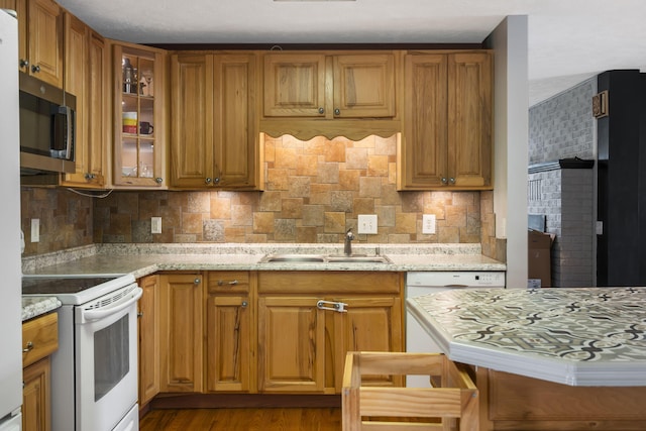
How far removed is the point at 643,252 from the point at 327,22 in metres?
3.74

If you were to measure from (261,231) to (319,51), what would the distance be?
4.35 feet

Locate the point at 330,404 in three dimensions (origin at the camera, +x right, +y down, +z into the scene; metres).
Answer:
(0.05, 1.21, 3.38)

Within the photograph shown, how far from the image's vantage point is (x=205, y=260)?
3.43m

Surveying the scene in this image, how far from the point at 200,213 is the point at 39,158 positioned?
1750mm

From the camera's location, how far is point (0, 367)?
1.46 meters

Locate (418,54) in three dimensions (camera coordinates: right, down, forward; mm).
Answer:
(638, -1081, 3520)

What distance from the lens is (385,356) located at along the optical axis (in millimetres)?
1700

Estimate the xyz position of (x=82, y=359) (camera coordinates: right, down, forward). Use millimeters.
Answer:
(-964, 578, 2105)

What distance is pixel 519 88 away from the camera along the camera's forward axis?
10.8ft

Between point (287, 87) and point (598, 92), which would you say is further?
point (598, 92)

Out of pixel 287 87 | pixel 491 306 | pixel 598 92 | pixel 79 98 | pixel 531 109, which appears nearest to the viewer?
pixel 491 306

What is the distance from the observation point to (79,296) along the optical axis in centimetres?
212

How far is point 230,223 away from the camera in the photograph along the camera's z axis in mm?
3848

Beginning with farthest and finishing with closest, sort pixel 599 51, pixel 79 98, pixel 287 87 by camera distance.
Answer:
pixel 599 51 → pixel 287 87 → pixel 79 98

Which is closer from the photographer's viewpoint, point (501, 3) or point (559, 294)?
point (559, 294)

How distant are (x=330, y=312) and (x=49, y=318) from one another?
1.67m

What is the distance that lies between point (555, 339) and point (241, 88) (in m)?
2.71

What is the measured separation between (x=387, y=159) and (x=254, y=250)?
1.17 metres

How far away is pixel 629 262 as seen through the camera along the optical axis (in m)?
4.94

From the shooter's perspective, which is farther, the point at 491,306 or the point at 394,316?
the point at 394,316

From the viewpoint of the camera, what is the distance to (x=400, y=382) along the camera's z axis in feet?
10.7

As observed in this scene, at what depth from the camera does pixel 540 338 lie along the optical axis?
1.39m
